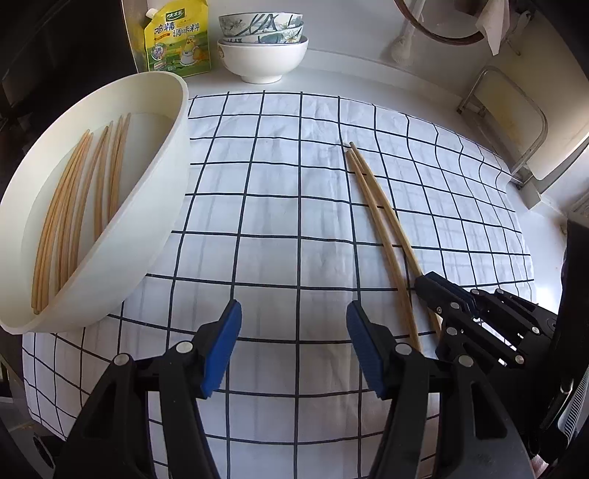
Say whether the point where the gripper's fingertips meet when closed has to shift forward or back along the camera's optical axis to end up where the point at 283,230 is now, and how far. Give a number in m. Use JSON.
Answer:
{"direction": "forward", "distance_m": 0.048}

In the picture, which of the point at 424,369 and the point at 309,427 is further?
the point at 309,427

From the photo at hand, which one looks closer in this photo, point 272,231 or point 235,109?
point 272,231

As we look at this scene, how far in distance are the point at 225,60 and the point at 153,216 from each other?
27.2cm

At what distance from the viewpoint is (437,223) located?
201mm

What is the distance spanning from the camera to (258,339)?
5.65 inches

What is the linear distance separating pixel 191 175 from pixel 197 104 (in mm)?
124

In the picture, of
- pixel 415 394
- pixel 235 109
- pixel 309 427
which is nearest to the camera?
pixel 415 394

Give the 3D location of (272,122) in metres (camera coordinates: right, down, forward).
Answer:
(-0.024, -0.141, 0.230)

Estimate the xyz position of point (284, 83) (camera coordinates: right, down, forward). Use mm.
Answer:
(-15, -261, 292)

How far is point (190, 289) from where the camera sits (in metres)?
0.153

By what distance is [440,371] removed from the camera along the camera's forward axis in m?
0.063

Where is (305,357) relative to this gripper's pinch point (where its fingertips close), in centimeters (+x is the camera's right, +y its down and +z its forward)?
(0.8, 4.1, 1.1)

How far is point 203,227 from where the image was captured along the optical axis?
0.173 m

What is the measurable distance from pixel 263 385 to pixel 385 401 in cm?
9.4

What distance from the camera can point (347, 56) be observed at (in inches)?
11.90

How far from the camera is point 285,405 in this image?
125mm

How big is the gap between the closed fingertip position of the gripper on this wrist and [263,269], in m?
0.044

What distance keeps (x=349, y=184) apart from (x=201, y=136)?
0.554 ft

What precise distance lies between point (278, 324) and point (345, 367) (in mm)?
58

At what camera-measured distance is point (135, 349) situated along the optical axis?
0.420 ft

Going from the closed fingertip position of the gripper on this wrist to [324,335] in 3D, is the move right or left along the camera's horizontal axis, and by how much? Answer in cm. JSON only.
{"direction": "right", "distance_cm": 2.2}

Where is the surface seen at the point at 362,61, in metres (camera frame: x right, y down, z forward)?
(0.131, -0.352, 0.307)

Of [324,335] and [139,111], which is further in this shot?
[139,111]

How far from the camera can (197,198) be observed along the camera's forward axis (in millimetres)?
184

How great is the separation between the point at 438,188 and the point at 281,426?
0.285 m

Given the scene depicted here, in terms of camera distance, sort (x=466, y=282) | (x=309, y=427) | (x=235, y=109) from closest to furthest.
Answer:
(x=309, y=427) < (x=466, y=282) < (x=235, y=109)
